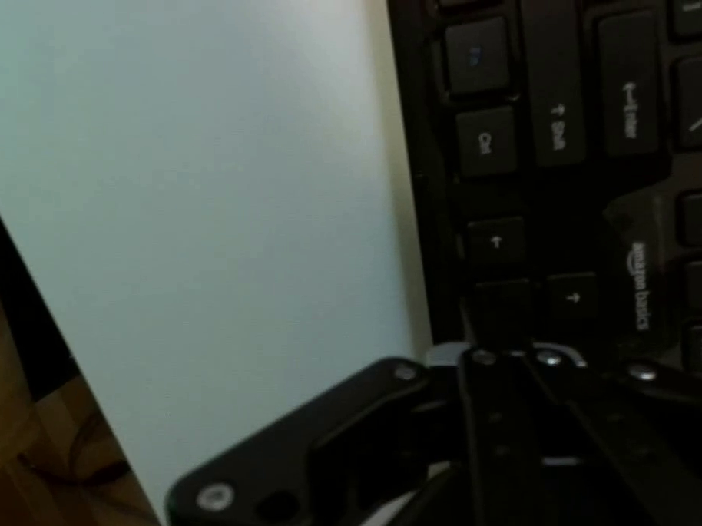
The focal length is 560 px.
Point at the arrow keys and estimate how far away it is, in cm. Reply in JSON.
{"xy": [573, 297], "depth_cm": 16.8}
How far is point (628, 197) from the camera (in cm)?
16.0
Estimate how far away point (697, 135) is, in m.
0.15
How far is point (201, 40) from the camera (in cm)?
18.3
